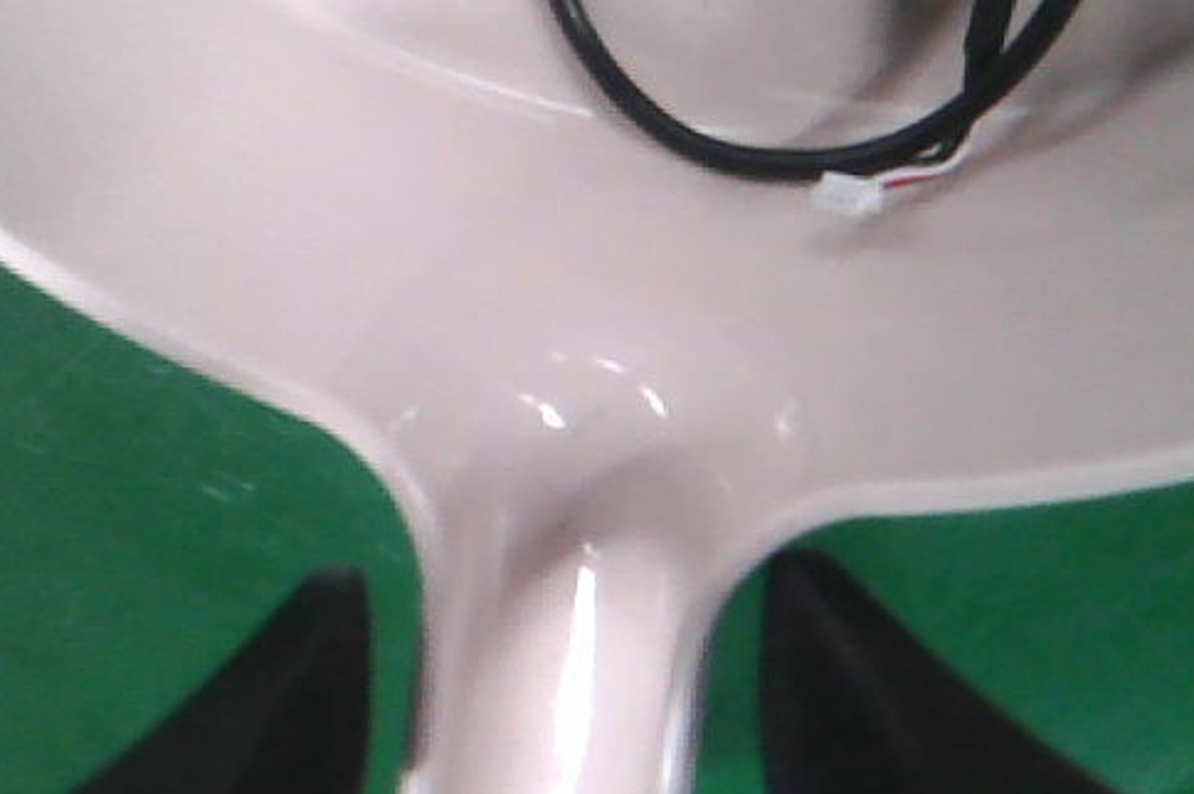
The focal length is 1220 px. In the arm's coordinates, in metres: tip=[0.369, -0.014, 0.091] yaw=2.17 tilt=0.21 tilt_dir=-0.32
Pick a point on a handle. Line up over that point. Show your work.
Handle: pixel (551, 765)
Where the gripper would land: (563, 644)
Gap right in the picture ≈ 0.000 m
Gap up in the picture ≈ -0.009 m
Picture right, in the arm's axes = (cos(yaw), sin(yaw)) = (cos(2.17), sin(2.17)) = (-0.564, 0.826)
Picture up, in the arm's axes = (-sin(yaw), cos(yaw)) = (-0.826, -0.564)
Move = gap right × picture right + gap up × picture up = 0.000 × (-0.564, 0.826) + (-0.009) × (-0.826, -0.564) = (0.007, 0.005) m
Target = tip + move = (0.369, -0.014) + (0.007, 0.005) = (0.376, -0.009) m
Length of the move = √(0.007² + 0.005²) = 0.009 m
Lined up to begin with (within 0.02 m)? 0.009 < 0.02, so yes
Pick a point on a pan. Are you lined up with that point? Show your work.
Pan: pixel (304, 171)
Where the gripper would land: (563, 644)
Gap right in the picture ≈ -0.034 m
Gap up in the picture ≈ 0.035 m
Picture right, in the arm's axes = (cos(yaw), sin(yaw)) = (cos(2.17), sin(2.17)) = (-0.564, 0.826)
Picture up, in the arm's axes = (-sin(yaw), cos(yaw)) = (-0.826, -0.564)
Move = gap right × picture right + gap up × picture up = -0.034 × (-0.564, 0.826) + 0.035 × (-0.826, -0.564) = (-0.010, -0.048) m
Target = tip + move = (0.369, -0.014) + (-0.010, -0.048) = (0.359, -0.062) m
Length of the move = √((-0.010)² + (-0.048)²) = 0.049 m
Lined up (within 0.02 m)? 0.049 ≥ 0.02, so no
